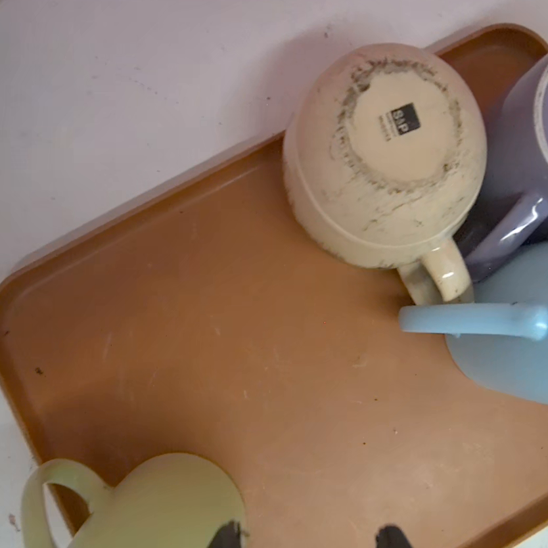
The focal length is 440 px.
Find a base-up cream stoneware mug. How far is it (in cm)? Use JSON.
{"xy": [386, 132], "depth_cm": 18.8}
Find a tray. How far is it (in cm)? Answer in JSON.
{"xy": [188, 332], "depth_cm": 26.5}
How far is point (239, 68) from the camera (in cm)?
27.5
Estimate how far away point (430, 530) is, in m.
0.270
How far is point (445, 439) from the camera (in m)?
0.272
